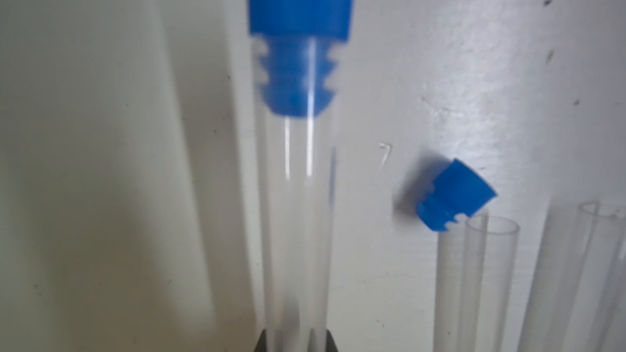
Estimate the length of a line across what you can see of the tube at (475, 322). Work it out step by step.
Actual span ≈ 2.9 cm
Opposite edges: (435, 316), (503, 327)
Span in the image = √((503 - 435)² + (327 - 316)²) = 69 px
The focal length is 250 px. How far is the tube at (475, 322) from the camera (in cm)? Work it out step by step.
Distance from the camera = focal length × actual span / span in the image = 250 × 2.9 / 69 = 10.5 cm
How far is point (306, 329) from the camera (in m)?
0.107
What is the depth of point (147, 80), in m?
0.084
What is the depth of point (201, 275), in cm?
10.6
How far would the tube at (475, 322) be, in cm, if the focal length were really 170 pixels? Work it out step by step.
Distance from the camera = focal length × actual span / span in the image = 170 × 2.9 / 69 = 7.1 cm
